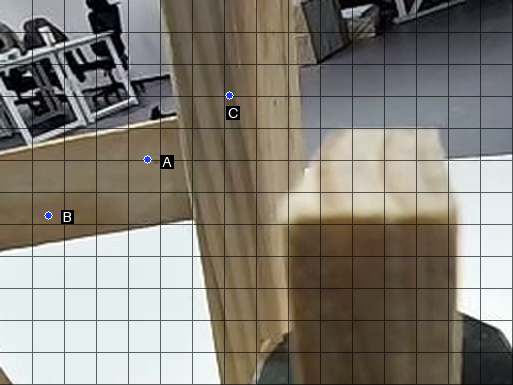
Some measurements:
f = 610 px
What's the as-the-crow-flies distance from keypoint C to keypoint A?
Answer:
about 0.04 m
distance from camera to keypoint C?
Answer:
about 0.13 m
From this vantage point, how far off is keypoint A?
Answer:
about 0.16 m
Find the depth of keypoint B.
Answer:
about 0.17 m
